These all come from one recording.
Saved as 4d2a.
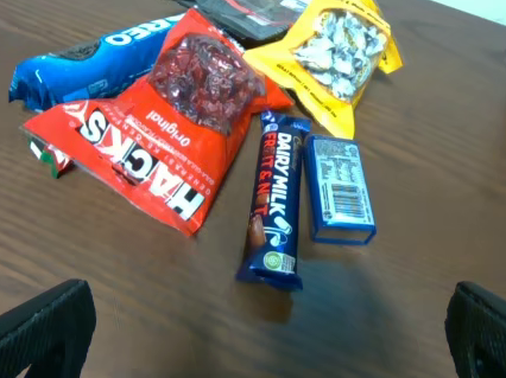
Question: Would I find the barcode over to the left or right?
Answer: right

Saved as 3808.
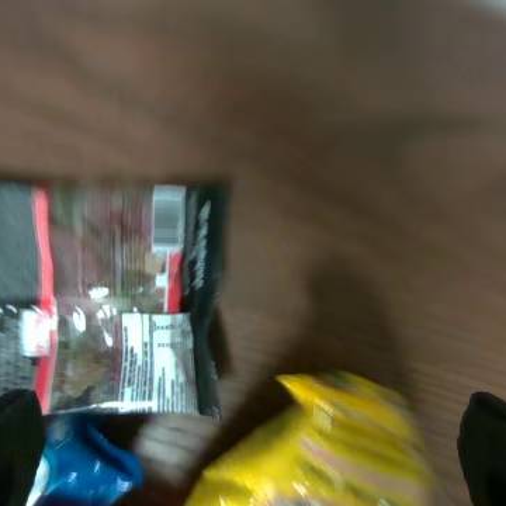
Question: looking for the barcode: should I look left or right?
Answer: left

